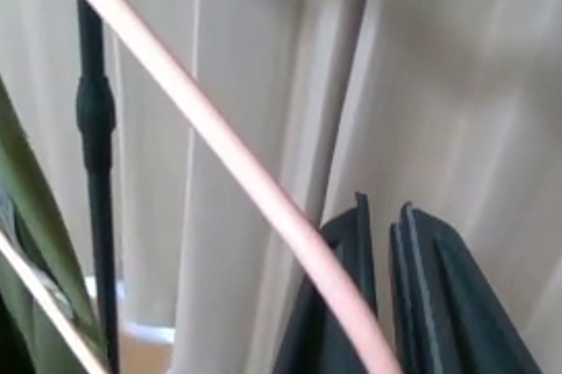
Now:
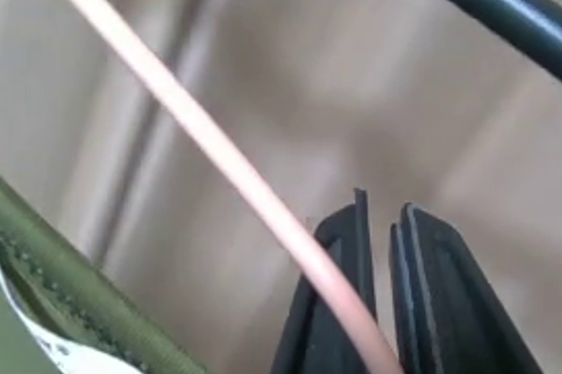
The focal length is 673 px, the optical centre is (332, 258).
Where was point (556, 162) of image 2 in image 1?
out of view
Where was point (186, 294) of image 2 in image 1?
hidden
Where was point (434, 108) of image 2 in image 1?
out of view
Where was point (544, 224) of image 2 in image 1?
out of view
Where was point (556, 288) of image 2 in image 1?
out of view
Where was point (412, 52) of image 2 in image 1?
out of view
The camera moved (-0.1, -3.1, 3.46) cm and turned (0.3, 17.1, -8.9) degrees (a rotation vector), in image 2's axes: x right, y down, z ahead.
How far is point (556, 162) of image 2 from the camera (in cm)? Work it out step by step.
In image 1: out of view, so can't triangulate
Depth by eye ≈ 50.3 cm
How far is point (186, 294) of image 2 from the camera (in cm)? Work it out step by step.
In image 1: hidden, so can't triangulate
Depth by eye ≈ 75.2 cm
